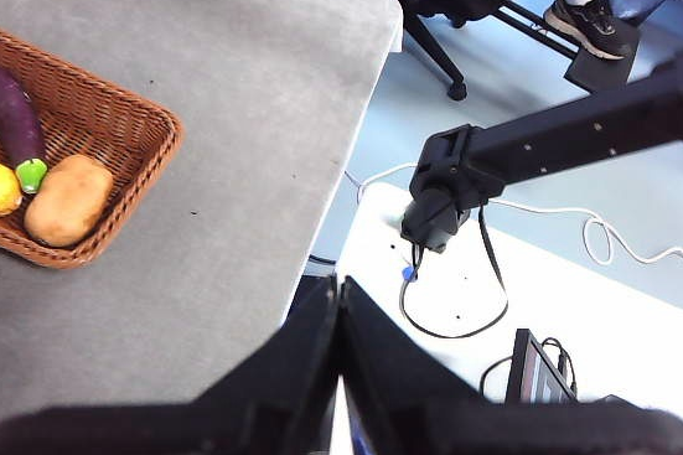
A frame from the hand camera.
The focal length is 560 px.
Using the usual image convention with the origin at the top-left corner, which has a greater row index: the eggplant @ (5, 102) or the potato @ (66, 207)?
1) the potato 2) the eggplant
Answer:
1)
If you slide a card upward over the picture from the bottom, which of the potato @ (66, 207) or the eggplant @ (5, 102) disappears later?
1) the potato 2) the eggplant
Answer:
2)
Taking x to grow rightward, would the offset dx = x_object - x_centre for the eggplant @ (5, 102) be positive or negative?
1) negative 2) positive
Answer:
1)
